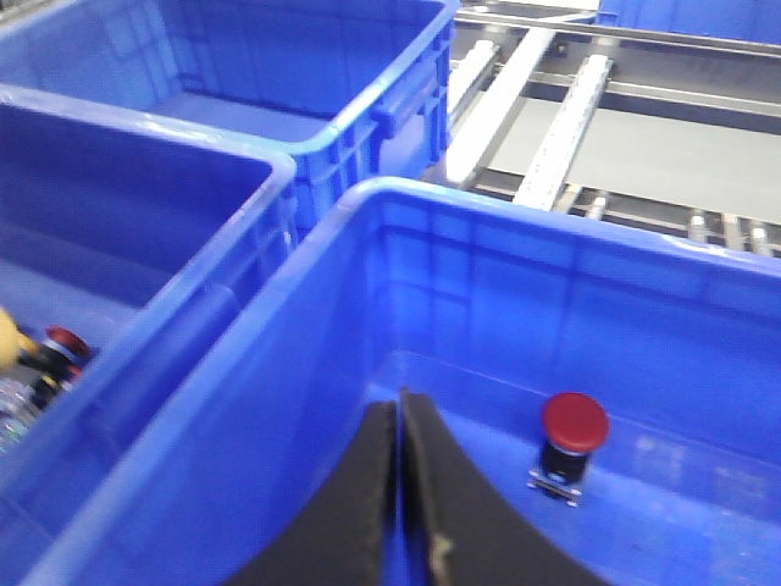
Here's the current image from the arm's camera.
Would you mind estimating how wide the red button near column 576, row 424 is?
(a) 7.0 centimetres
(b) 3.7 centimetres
(b) 3.7 centimetres
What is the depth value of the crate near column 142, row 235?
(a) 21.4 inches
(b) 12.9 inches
(a) 21.4 inches
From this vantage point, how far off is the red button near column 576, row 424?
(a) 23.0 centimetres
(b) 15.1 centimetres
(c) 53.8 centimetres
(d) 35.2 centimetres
(d) 35.2 centimetres
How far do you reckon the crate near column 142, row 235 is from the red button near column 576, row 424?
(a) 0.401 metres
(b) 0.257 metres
(a) 0.401 metres
